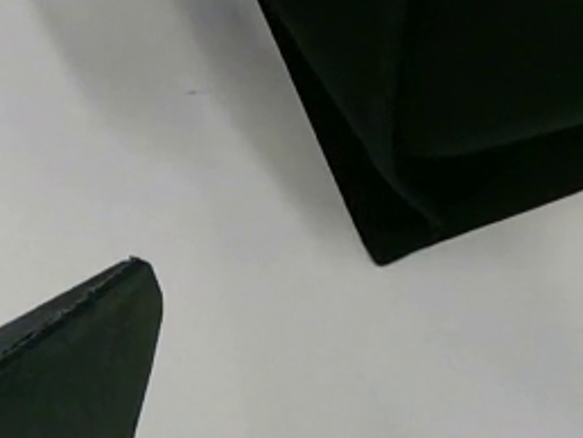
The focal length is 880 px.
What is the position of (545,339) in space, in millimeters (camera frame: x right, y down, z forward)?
(118, 56, 398)

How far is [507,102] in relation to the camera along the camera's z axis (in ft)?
1.108

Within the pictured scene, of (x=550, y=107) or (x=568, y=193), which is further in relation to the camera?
(x=568, y=193)

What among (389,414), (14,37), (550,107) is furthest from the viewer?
(14,37)

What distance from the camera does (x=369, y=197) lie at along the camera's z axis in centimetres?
43.6

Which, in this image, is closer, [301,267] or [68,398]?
[68,398]

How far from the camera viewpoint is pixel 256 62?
1.607ft

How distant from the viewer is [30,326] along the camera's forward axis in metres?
0.118

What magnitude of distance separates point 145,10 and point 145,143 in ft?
0.300

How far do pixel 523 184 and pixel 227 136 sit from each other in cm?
15.5

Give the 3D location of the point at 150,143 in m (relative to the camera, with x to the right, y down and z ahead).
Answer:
(-0.071, -0.040, 0.470)

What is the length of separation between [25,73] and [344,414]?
10.12 inches

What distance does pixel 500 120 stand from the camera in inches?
13.69

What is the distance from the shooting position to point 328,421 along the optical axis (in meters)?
0.391

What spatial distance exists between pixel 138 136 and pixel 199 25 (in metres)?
0.079

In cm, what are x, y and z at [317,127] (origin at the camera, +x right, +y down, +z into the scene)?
(1.5, -4.8, 46.3)

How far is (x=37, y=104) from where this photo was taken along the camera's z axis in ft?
1.598

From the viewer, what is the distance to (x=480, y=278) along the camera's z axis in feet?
1.363

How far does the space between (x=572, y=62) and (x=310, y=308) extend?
0.169m

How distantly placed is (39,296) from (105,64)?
137 mm

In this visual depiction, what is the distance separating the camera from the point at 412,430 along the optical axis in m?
0.385

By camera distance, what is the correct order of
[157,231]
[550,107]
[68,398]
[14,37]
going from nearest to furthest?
[68,398]
[550,107]
[157,231]
[14,37]

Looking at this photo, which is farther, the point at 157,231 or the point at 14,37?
the point at 14,37
